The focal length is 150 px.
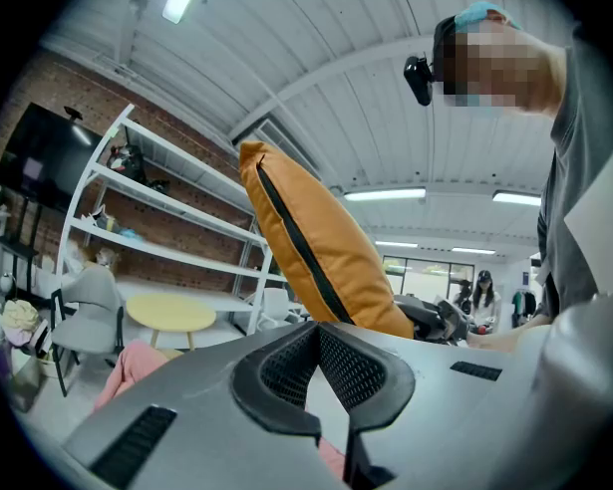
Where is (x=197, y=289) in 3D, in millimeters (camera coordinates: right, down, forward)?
(-1408, 564, 1682)

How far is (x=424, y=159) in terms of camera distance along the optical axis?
4.953 ft

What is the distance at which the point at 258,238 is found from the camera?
172.4 centimetres

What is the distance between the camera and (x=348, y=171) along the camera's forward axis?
2270 mm

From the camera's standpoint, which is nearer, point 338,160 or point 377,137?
point 377,137

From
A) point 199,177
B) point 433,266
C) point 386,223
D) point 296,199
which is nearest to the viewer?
point 296,199

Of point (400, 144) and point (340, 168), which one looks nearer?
point (400, 144)

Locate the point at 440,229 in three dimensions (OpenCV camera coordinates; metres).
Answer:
(3.343, -0.408, 2.999)

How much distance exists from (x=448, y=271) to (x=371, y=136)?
17.785 feet

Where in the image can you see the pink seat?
(130, 368)

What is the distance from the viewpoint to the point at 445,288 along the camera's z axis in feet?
13.04

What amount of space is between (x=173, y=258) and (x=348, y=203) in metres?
3.18

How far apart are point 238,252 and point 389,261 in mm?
5488

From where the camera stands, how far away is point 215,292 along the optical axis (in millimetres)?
1846

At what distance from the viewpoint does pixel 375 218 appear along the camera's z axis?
3584 mm

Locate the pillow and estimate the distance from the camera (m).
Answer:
(319,254), 0.157 m

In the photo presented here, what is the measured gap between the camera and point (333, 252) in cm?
15.7

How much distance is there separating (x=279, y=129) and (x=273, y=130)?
16.6cm

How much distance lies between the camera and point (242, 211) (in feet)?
7.16
